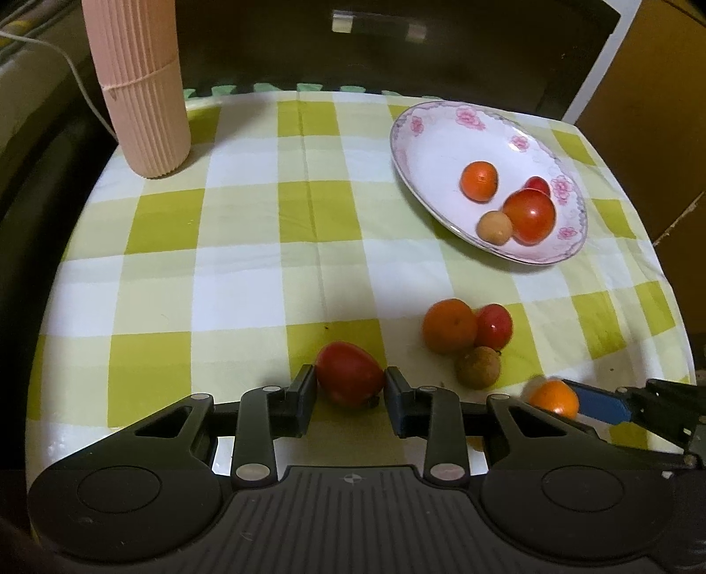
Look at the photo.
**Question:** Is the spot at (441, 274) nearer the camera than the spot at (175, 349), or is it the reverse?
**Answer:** spot at (175, 349)

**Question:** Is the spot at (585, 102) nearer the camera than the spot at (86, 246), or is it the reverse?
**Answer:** spot at (86, 246)

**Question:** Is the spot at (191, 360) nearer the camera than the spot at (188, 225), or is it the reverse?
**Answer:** spot at (191, 360)

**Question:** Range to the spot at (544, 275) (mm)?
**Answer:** 230

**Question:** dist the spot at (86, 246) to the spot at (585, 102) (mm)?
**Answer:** 1114

